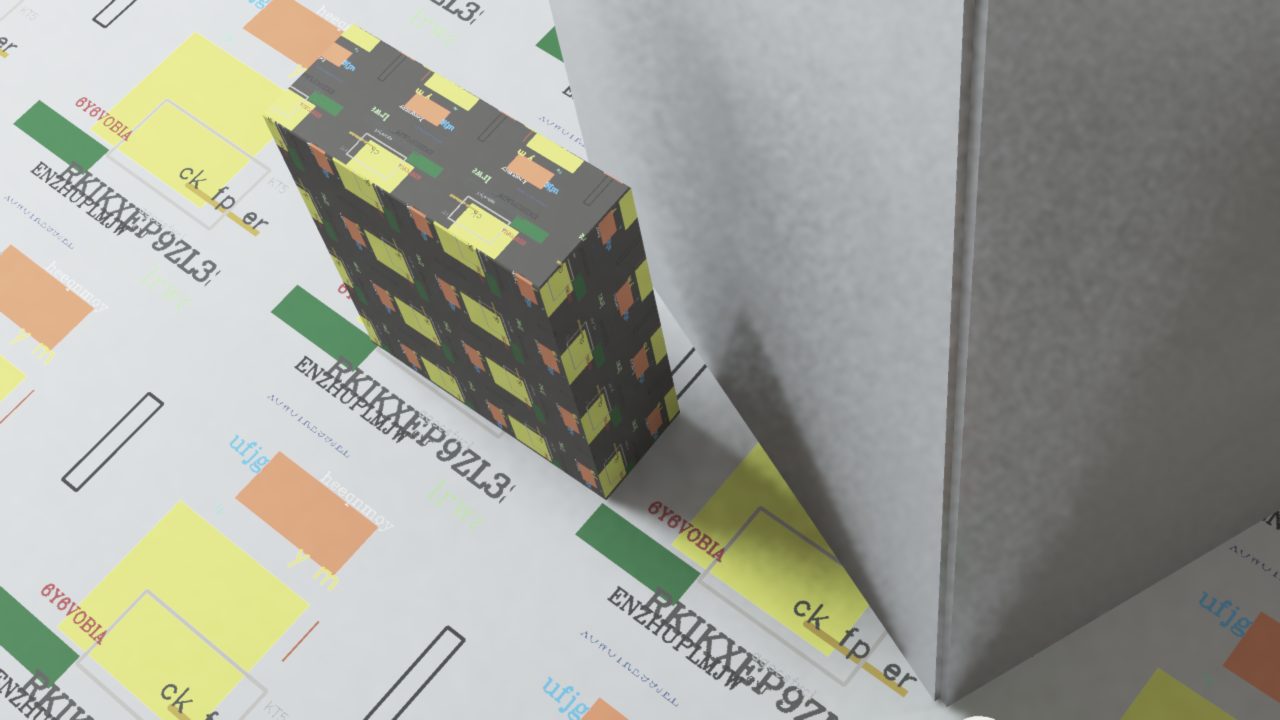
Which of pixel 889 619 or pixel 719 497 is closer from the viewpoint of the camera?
pixel 889 619

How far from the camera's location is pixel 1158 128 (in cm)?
58.2

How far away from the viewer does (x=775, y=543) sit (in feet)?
3.29

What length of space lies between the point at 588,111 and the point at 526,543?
23.2 cm

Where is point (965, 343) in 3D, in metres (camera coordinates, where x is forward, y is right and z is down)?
(0.635, 0.108, -0.005)

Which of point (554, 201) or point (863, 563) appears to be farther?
point (863, 563)

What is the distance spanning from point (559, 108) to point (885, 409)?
461 mm

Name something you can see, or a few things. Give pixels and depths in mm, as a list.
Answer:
- box [483,255]: 850 mm

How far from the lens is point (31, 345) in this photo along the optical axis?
1.12 meters

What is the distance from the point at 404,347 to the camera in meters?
1.05

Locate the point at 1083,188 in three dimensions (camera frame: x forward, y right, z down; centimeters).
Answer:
(58.8, 13.6, -5.3)

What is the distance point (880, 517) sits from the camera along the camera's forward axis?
33.76 inches

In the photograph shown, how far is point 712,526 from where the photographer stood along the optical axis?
101.1 cm

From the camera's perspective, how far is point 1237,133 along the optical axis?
0.61 metres

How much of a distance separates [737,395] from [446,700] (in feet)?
0.72

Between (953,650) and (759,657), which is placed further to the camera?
(759,657)

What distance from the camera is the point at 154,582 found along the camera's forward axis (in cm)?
103.4

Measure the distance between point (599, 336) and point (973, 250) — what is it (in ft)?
1.15
